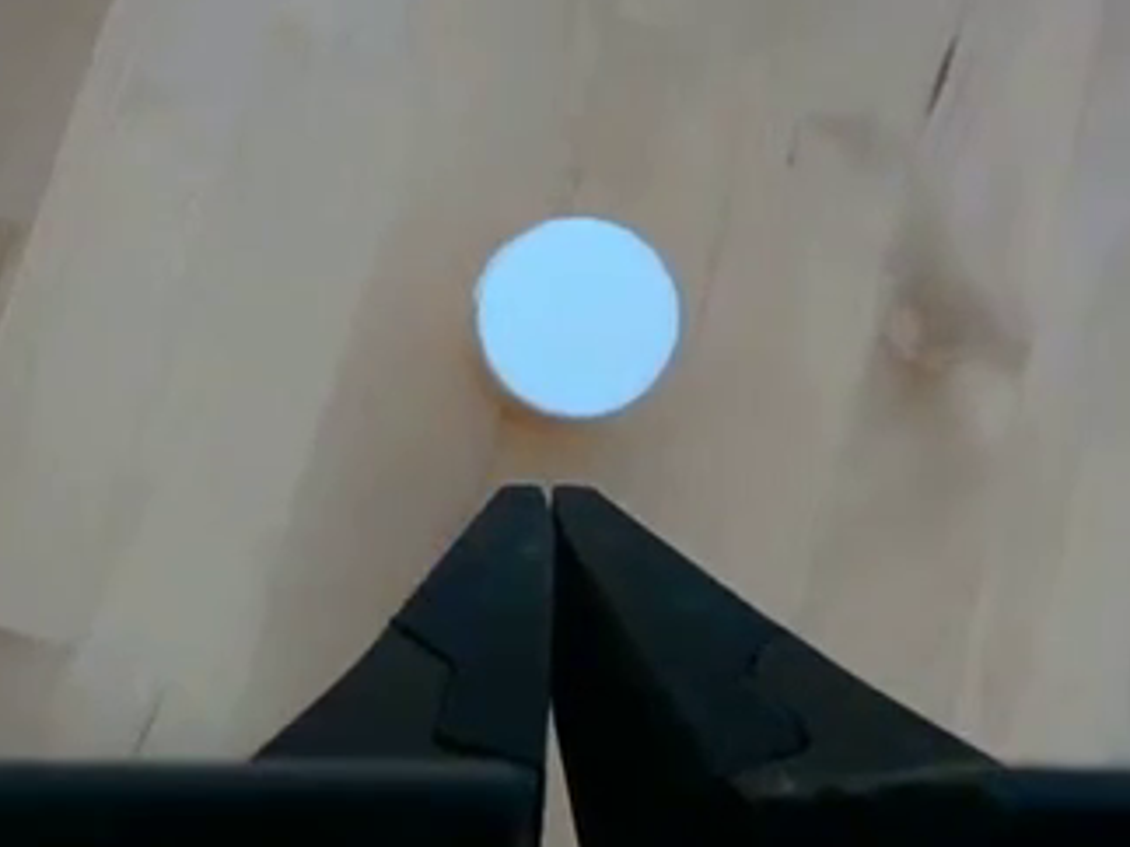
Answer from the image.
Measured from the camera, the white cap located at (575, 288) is 25 centimeters away.
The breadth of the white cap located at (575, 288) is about 5 centimeters.
